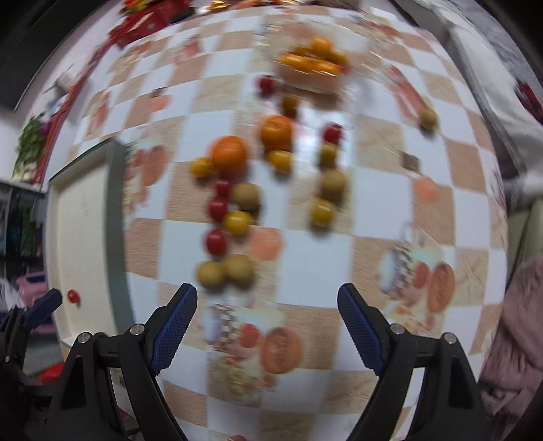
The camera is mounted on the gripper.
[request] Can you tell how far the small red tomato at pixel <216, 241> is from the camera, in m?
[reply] 0.187 m
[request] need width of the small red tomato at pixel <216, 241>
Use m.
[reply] 0.020 m
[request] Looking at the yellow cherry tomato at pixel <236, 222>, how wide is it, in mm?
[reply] 24 mm
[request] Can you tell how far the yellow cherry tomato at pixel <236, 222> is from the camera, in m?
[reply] 0.187 m
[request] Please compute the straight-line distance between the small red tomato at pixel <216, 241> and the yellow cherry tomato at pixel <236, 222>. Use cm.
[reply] 2.5 cm
